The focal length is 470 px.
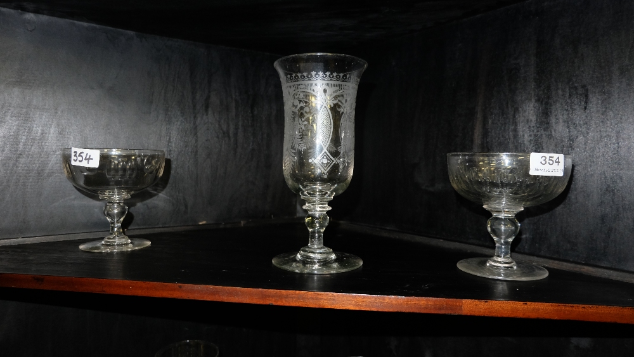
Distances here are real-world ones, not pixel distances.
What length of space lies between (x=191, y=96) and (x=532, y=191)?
75 centimetres

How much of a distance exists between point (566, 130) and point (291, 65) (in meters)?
0.46

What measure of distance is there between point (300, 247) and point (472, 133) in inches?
15.8

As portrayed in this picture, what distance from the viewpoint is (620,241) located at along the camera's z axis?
0.72 metres

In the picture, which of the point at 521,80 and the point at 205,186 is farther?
the point at 205,186

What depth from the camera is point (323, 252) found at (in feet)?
2.48

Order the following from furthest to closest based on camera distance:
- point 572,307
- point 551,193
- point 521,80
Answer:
point 521,80 → point 551,193 → point 572,307

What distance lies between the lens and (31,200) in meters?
0.91

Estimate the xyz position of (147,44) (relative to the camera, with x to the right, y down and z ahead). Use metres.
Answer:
(-0.37, -0.29, 1.02)

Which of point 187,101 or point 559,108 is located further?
point 187,101

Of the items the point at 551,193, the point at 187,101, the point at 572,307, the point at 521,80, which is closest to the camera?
the point at 572,307

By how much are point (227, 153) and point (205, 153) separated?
6 centimetres

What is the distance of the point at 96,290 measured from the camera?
0.66m

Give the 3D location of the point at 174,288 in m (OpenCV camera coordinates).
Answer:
(-0.19, 0.15, 0.64)

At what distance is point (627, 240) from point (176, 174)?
0.88 meters

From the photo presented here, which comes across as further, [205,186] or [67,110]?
[205,186]

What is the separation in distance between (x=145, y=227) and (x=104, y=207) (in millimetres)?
113

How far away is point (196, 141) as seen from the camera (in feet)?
3.59

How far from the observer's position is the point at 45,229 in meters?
0.93

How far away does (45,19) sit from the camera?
914 mm

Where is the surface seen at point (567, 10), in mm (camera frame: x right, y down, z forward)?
(414, -277, 770)

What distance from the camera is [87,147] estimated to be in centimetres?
97

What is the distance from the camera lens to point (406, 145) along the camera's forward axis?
1033 millimetres
